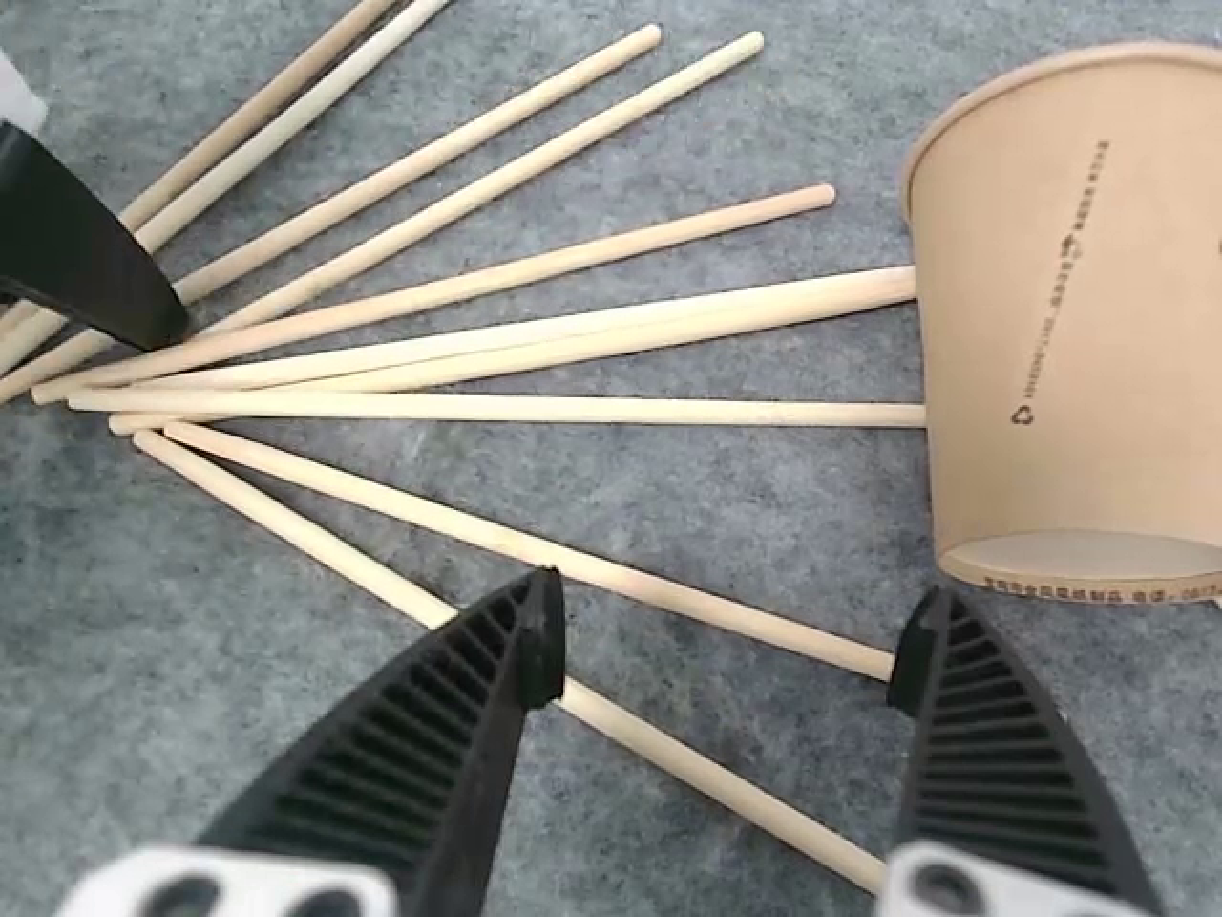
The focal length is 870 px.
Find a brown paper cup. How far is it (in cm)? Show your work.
Pixel: (1062, 191)
Edge pixels: (1063, 56), (1063, 598)
Apparent size = 598 - 56 = 542 px
True size ≈ 9.5 cm
Distance from the camera = focal length · true size / apparent size = 870 · 9.5 / 542 = 15.2 cm
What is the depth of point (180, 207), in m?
0.214
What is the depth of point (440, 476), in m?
0.187
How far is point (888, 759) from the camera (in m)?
0.163
